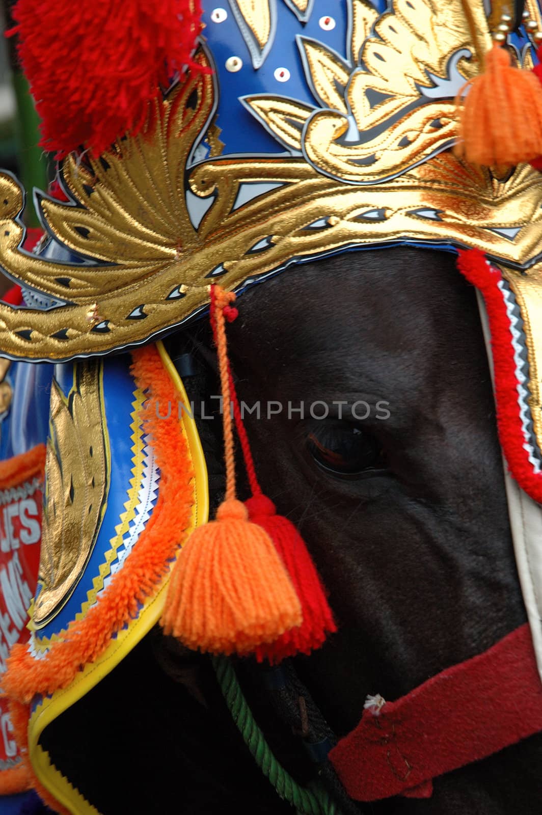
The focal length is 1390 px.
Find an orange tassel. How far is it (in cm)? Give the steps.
Location: (230, 563)
Edges: (217, 286), (230, 651)
Size in the image = √((230 − 217)² + (651 − 286)²) = 365 px
Real size ≈ 19.5 cm
Depth = focal length × real size ÷ size in the image = 1390 × 19.5 ÷ 365 = 74.3 cm
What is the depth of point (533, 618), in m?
0.73
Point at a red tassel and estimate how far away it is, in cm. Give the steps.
Location: (301, 585)
Edges: (265, 495), (309, 652)
Size in the image = √((309 − 265)² + (652 − 495)²) = 163 px
Real size ≈ 9.2 cm
Depth = focal length × real size ÷ size in the image = 1390 × 9.2 ÷ 163 = 78.5 cm
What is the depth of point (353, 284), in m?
0.79
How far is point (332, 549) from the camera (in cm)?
80.0
